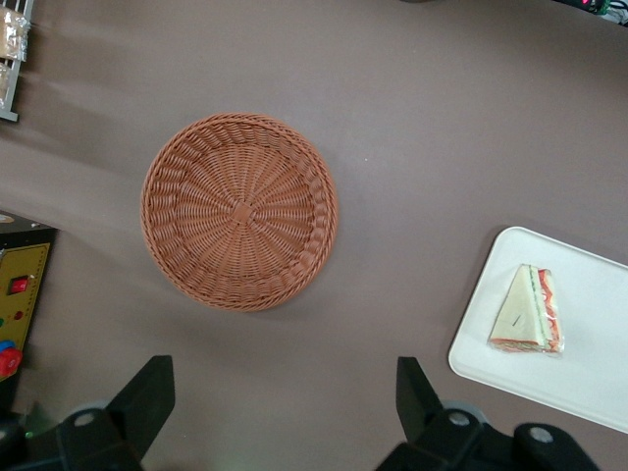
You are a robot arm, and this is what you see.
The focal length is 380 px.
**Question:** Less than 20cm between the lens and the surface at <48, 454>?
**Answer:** Yes

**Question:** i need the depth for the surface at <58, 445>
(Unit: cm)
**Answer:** Maybe 9.6cm.

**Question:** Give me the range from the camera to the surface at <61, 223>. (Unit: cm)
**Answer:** Roughly 61.7cm.

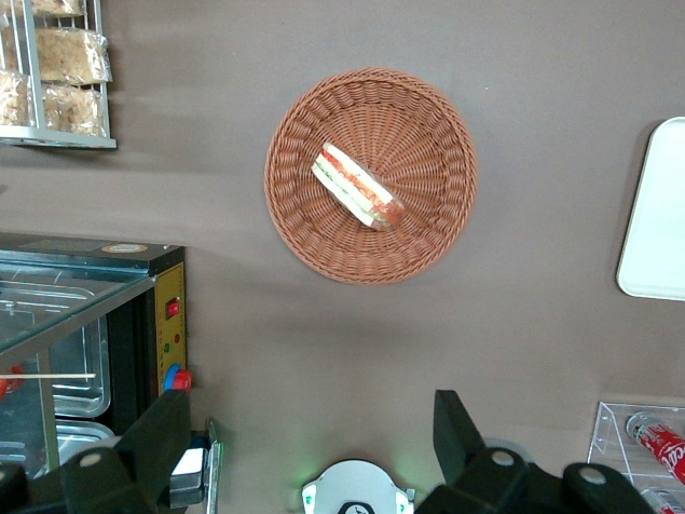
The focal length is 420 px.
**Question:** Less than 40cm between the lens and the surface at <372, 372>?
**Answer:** No

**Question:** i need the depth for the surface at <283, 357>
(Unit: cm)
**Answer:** Maybe 69.8cm.

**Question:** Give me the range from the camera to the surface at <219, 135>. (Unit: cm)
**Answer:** Roughly 62.8cm.

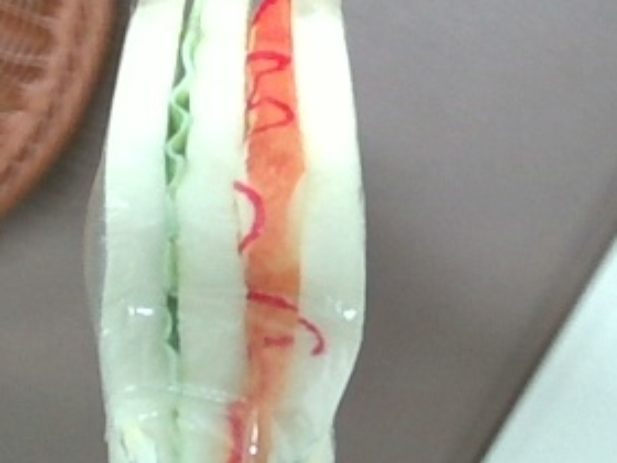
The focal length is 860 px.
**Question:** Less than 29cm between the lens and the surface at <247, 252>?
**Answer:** Yes

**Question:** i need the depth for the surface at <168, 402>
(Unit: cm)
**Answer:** Maybe 13.8cm.

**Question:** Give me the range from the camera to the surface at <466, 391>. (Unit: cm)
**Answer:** Roughly 44.1cm.

